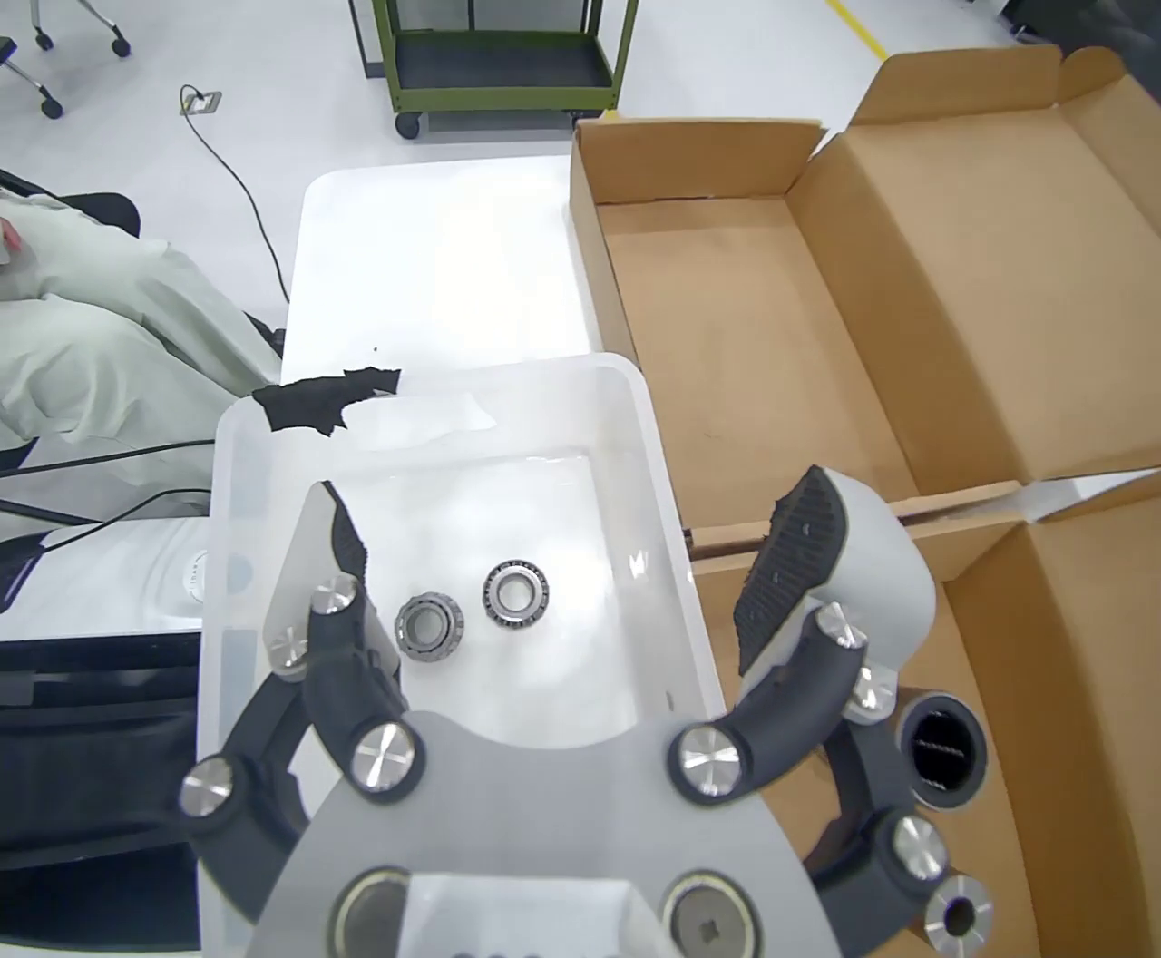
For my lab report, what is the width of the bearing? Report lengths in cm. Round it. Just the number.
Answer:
4
